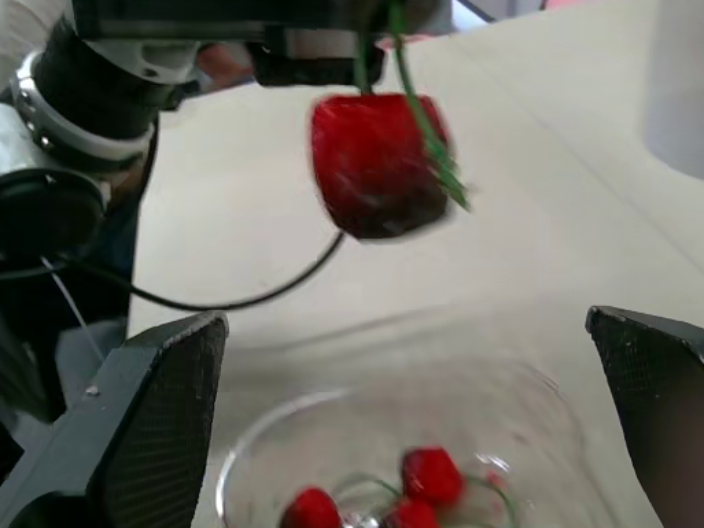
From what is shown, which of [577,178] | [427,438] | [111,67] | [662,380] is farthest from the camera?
[577,178]

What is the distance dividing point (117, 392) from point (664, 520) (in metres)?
0.078

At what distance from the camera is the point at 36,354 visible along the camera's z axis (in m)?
1.040

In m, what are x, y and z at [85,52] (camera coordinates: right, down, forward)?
(-0.115, -0.091, 0.236)

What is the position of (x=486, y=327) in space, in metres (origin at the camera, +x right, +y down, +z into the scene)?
(0.087, 0.041, 0.347)

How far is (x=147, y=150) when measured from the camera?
290 mm

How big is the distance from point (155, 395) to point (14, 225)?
24.7 centimetres

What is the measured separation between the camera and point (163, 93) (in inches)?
10.10

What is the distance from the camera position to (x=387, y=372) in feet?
1.100

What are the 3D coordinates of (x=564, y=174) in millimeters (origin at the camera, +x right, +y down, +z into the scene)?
(176, -74, 446)

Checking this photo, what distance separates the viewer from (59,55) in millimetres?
242

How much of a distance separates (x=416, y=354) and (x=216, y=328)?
255 millimetres

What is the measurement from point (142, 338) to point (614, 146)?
0.475m

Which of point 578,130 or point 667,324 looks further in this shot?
point 578,130

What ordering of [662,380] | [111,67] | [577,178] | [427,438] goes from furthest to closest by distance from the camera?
[577,178]
[427,438]
[111,67]
[662,380]

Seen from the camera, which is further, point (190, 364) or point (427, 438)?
point (427, 438)

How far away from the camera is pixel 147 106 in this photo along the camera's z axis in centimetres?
25.9

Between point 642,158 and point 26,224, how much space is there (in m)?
0.446

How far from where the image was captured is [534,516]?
255 mm

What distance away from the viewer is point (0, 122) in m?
0.265

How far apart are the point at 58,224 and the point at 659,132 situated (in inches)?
17.67

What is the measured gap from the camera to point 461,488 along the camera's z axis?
25.4 cm

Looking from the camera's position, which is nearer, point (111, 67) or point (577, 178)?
point (111, 67)
